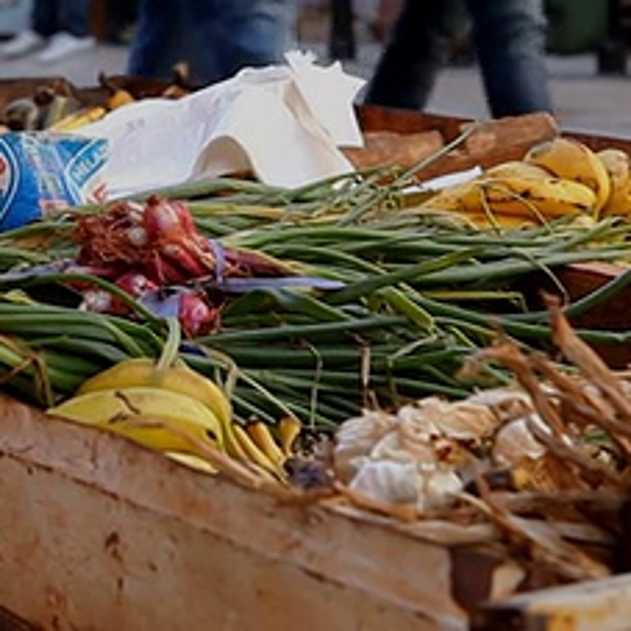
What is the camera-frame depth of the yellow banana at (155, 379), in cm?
211.3
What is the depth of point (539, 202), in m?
3.158
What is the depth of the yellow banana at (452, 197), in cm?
318.0
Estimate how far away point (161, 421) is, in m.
2.057
